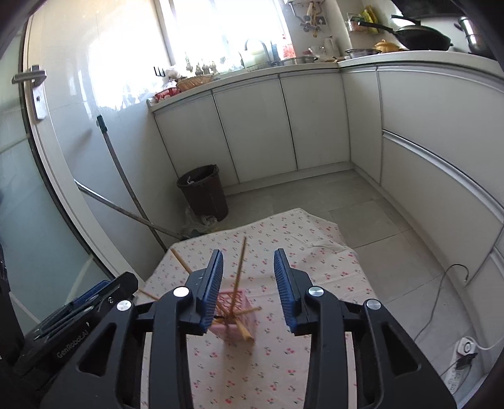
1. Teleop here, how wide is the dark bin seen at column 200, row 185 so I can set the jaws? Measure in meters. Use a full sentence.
Side to side, the width of the dark bin seen at column 200, row 185 is about 0.214 m.
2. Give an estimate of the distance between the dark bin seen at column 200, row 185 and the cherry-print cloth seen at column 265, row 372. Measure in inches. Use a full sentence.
The dark bin seen at column 200, row 185 and the cherry-print cloth seen at column 265, row 372 sit about 35.1 in from each other.
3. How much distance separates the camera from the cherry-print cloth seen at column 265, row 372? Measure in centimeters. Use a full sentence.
Measured from the camera, the cherry-print cloth seen at column 265, row 372 is 25.8 cm away.
